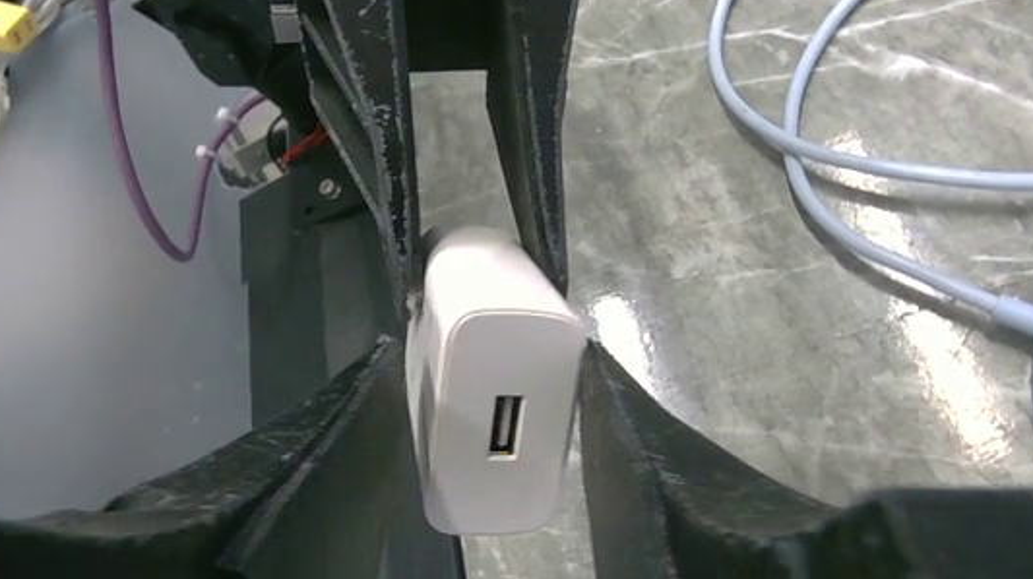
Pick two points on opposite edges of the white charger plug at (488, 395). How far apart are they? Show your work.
Real span ≈ 6.0 cm
Edges: (467, 534), (512, 241)
Span in pixels = √((512 − 467)² + (534 − 241)²) = 296 px
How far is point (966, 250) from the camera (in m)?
0.308
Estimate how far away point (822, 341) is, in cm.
32.0
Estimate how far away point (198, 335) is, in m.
0.486
